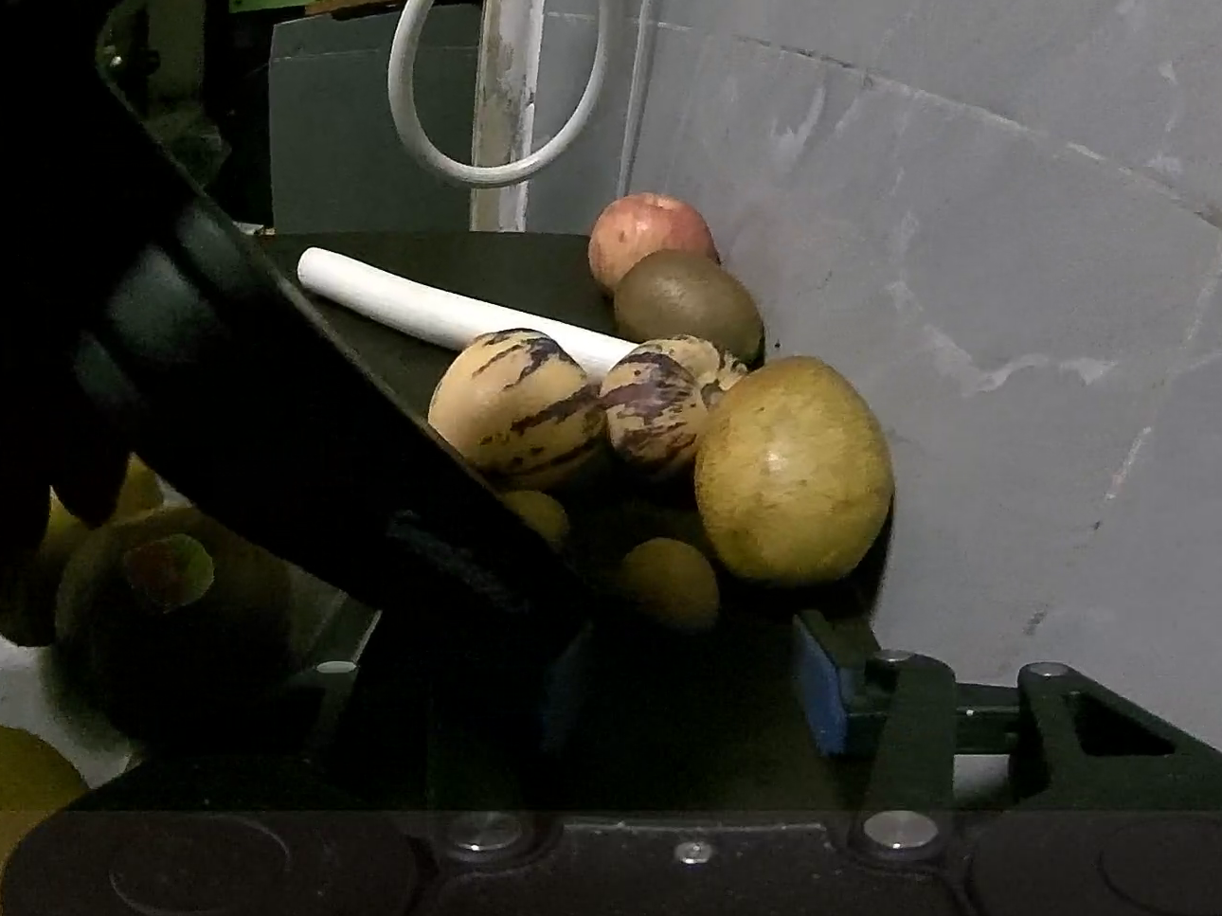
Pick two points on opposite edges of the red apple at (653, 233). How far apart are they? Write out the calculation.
Physical size ≈ 5.9 cm
Edge pixels: (589, 252), (704, 219)
Size in the image = √((704 - 589)² + (252 - 219)²) = 120 px
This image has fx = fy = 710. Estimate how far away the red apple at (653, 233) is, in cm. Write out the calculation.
Distance = focal length · physical size / size in the image = 710 · 5.9 / 120 = 34.9 cm
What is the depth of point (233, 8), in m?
1.219
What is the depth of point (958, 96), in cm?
15.7
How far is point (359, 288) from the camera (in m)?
0.292
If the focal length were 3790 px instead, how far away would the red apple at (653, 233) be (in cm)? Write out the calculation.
Distance = focal length · physical size / size in the image = 3790 · 5.9 / 120 = 186.3 cm
